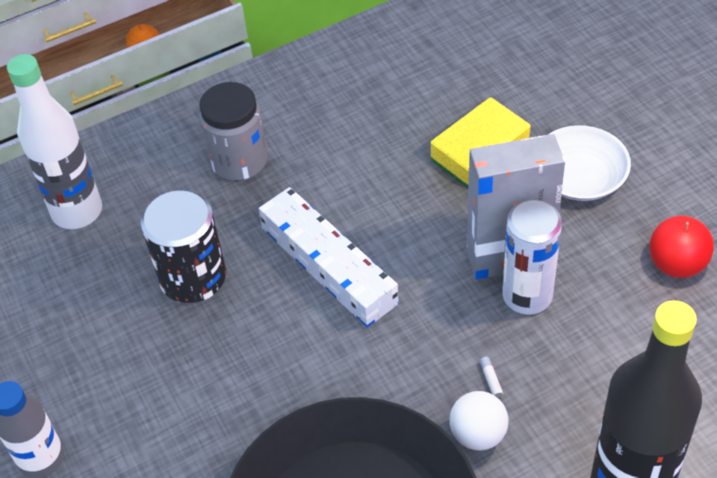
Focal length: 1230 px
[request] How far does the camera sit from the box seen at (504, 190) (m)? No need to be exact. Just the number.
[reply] 1.2
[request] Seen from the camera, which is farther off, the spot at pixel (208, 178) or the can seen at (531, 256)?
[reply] spot at pixel (208, 178)
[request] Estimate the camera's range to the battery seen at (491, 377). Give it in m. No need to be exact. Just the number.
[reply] 1.2
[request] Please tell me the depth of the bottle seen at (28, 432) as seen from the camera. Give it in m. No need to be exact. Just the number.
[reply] 1.1
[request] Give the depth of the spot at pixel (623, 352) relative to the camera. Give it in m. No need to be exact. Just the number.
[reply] 1.3
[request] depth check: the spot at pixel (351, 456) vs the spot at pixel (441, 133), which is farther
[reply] spot at pixel (441, 133)
